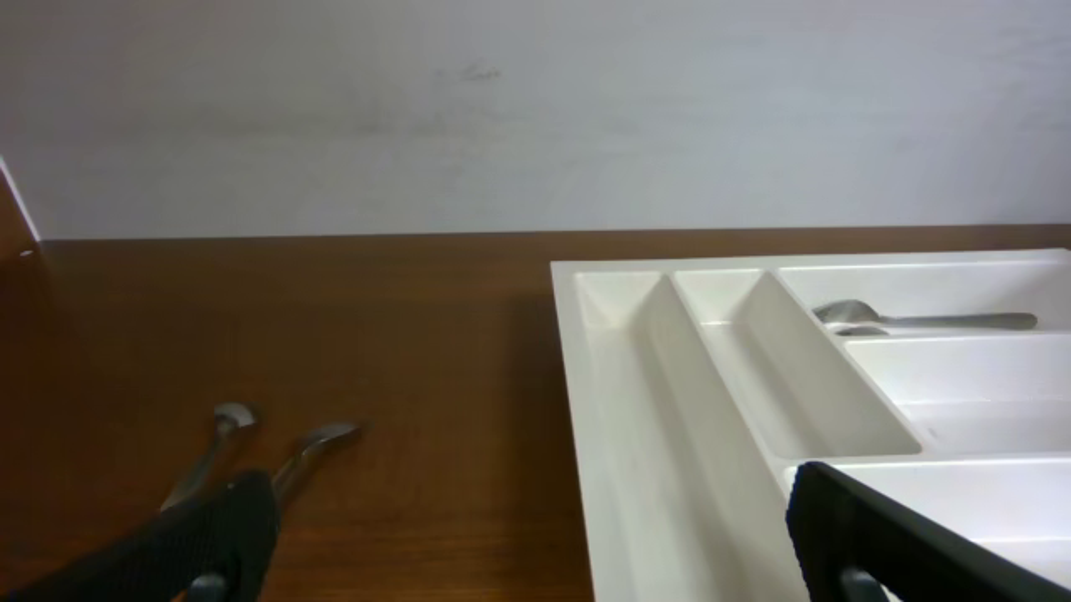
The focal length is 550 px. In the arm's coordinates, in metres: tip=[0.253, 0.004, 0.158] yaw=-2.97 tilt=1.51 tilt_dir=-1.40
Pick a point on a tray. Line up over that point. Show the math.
Tray: at (723, 393)
Going straight down, the gripper lands: below the image
Gap right in the image: about 0.106 m
Gap up in the image: about 0.178 m
Image right, in the arm's axes = (cos(yaw), sin(yaw)) = (cos(-2.97), sin(-2.97)) = (-0.985, -0.171)
Image up, in the arm's axes = (-sin(yaw), cos(yaw)) = (0.171, -0.985)
Move = gap right * image right + gap up * image up = 0.106 * (-0.985, -0.171) + 0.178 * (0.171, -0.985) = (-0.074, -0.193) m
Goal = tip + move = (0.253, 0.004) + (-0.074, -0.193) = (0.179, -0.189) m
Distance to move = sqrt((-0.074)^2 + (-0.193)^2) = 0.207 m
Lined up to begin with (within 0.02 m)? 0.207 >= 0.02, so no
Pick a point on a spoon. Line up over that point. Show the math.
Spoon: at (842, 311)
Going straight down, the gripper lands: below the image
Gap right in the image: about 0.247 m
Gap up in the image: about 0.313 m
Image right, in the arm's axes = (cos(yaw), sin(yaw)) = (cos(-2.97), sin(-2.97)) = (-0.985, -0.171)
Image up, in the arm's axes = (-sin(yaw), cos(yaw)) = (0.171, -0.985)
Move = gap right * image right + gap up * image up = 0.247 * (-0.985, -0.171) + 0.313 * (0.171, -0.985) = (-0.190, -0.351) m
Goal = tip + move = (0.253, 0.004) + (-0.190, -0.351) = (0.063, -0.347) m
Distance to move = sqrt((-0.190)^2 + (-0.351)^2) = 0.399 m
Lined up to begin with (within 0.02 m)? 0.399 >= 0.02, so no
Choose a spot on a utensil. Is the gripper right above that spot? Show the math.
Utensil: at (236, 417)
Going straight down, the gripper lands: below the image
Gap right in the image: about -0.196 m
Gap up in the image: about 0.202 m
Image right, in the arm's axes = (cos(yaw), sin(yaw)) = (cos(-2.97), sin(-2.97)) = (-0.985, -0.171)
Image up, in the arm's axes = (-sin(yaw), cos(yaw)) = (0.171, -0.985)
Move = gap right * image right + gap up * image up = -0.196 * (-0.985, -0.171) + 0.202 * (0.171, -0.985) = (0.228, -0.165) m
Goal = tip + move = (0.253, 0.004) + (0.228, -0.165) = (0.481, -0.161) m
Distance to move = sqrt(0.228^2 + (-0.165)^2) = 0.281 m
Lined up (within 0.02 m)? 0.281 >= 0.02, so no
